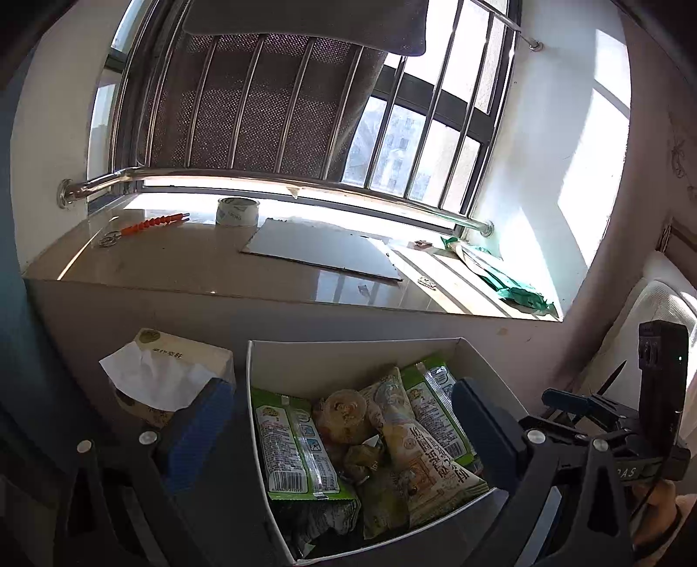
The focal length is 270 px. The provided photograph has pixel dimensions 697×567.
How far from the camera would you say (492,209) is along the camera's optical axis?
2.699ft

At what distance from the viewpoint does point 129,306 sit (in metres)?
0.272

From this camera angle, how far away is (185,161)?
0.549 m

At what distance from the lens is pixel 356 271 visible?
0.445 m

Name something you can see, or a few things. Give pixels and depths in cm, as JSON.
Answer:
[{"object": "jelly cup", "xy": [346, 408], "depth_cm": 27.8}]

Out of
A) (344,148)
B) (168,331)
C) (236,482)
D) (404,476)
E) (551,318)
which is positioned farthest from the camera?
(344,148)

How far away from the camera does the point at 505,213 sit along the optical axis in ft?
2.508

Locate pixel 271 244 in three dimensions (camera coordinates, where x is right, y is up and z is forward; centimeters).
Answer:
(-13.0, 10.5, 46.6)

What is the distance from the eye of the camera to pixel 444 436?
247 mm

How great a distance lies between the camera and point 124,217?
1.430ft

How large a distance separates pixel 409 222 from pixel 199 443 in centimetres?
93.6

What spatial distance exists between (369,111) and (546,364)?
3.011 ft

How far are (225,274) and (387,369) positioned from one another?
252 mm

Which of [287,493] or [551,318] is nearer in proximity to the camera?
[287,493]

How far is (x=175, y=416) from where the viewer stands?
2.90 inches

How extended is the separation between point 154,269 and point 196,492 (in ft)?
0.969

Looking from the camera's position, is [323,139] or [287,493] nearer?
[287,493]

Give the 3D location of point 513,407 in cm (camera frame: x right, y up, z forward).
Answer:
(20.8, -12.7, 26.1)
